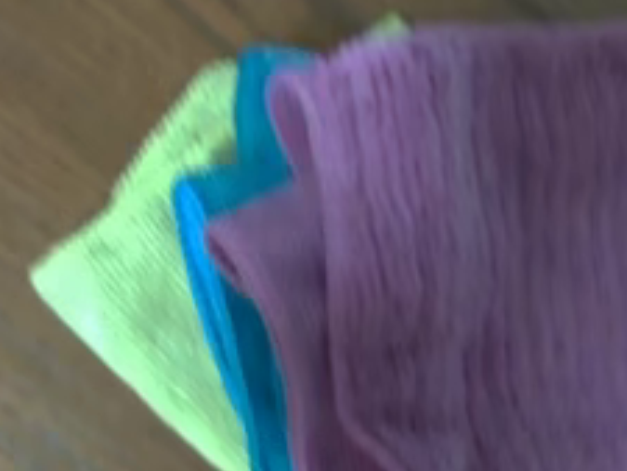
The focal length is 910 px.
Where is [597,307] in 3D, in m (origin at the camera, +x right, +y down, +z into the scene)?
(0.074, 0.019, 0.228)

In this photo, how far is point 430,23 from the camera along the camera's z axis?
31.7 cm

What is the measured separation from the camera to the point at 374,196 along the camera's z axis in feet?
0.655

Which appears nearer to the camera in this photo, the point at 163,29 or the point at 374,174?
the point at 374,174

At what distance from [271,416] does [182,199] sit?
0.185 ft

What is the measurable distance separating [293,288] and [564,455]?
8.6 cm

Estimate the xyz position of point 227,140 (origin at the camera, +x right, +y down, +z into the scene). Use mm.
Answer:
(-22, -25, 259)

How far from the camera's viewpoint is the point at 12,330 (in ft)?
0.896

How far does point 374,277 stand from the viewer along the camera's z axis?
0.653 ft

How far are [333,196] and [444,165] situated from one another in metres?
0.028

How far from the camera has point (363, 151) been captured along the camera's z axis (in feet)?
0.666

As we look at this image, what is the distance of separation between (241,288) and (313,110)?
1.72 inches

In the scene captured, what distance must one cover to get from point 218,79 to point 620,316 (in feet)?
0.430

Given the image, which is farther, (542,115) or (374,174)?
(542,115)

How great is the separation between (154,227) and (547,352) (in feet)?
0.349

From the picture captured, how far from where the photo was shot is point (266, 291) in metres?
0.200

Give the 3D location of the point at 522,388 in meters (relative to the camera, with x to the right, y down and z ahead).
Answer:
(0.053, 0.039, 0.225)

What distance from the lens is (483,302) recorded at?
220mm

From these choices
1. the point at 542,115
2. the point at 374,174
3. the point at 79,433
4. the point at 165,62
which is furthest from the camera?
the point at 165,62

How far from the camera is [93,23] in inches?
11.52

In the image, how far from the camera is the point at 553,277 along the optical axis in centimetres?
22.4

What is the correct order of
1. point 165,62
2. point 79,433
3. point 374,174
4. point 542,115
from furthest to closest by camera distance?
point 165,62, point 79,433, point 542,115, point 374,174

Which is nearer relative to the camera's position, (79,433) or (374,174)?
(374,174)
